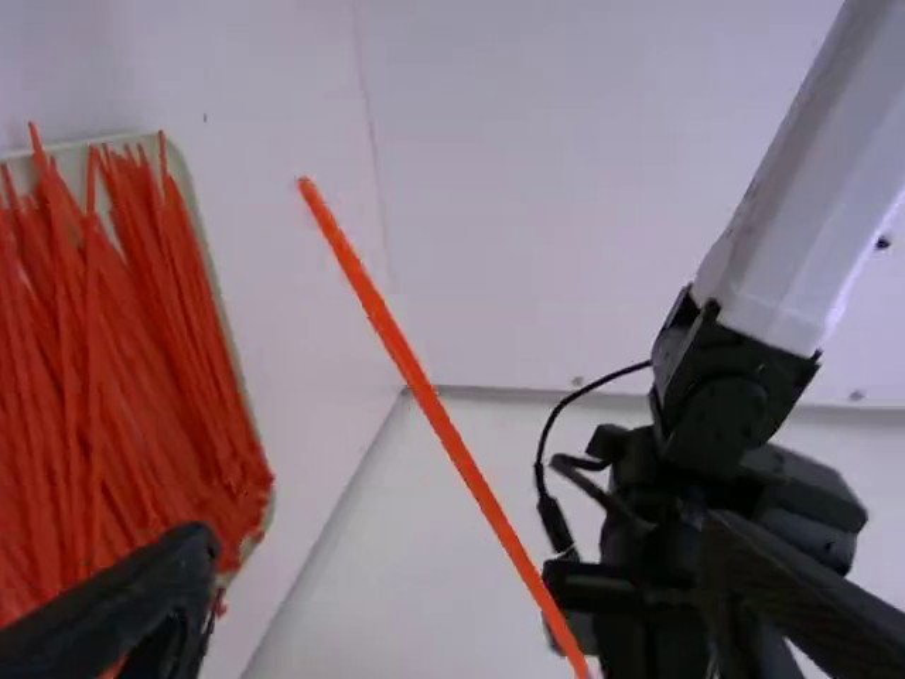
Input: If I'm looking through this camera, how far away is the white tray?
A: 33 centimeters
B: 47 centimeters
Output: A
